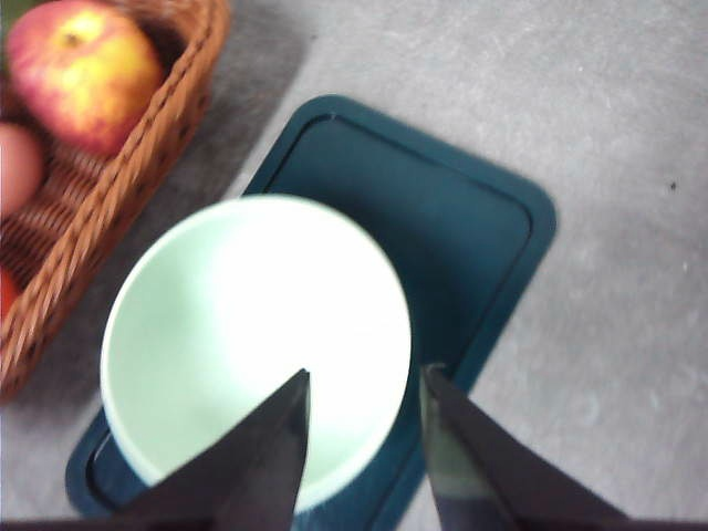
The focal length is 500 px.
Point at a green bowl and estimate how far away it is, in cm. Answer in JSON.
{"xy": [261, 288], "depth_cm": 25.5}
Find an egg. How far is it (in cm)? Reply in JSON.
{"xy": [20, 148], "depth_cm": 28.1}
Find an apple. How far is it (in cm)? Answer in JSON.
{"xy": [86, 74], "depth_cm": 23.7}
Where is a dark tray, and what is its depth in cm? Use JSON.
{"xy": [462, 227], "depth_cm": 26.7}
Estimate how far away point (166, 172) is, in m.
0.295
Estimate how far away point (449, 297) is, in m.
0.260
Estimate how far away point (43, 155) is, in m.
0.299
